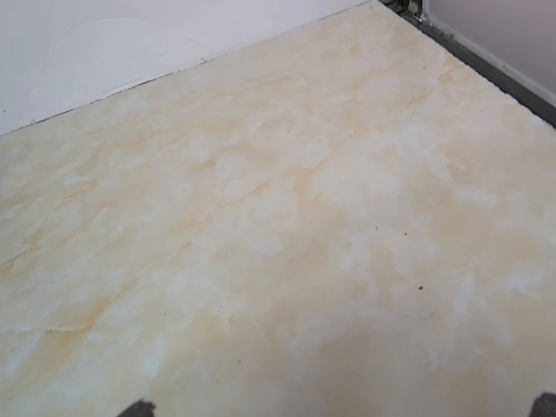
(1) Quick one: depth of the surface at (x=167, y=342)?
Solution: About 21.9 cm.
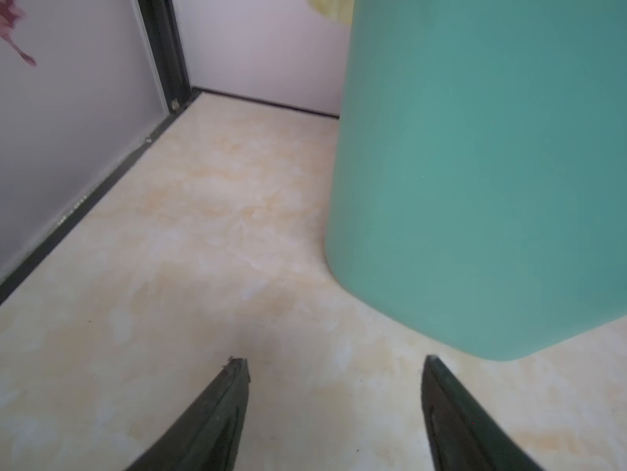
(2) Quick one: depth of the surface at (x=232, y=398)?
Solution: About 8.7 cm.
